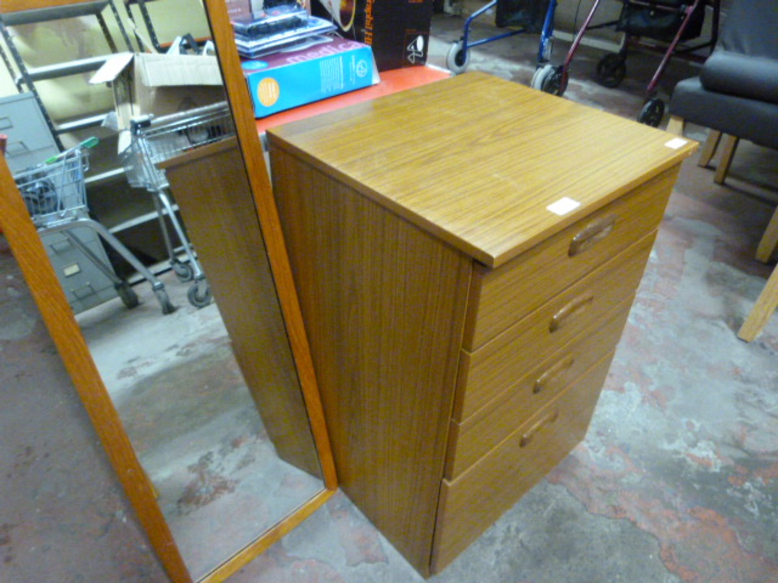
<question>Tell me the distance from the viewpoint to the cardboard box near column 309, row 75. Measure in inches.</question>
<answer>45.0</answer>
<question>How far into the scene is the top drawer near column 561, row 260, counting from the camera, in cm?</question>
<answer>86.8</answer>
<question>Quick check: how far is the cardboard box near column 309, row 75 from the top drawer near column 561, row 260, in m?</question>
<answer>0.580</answer>
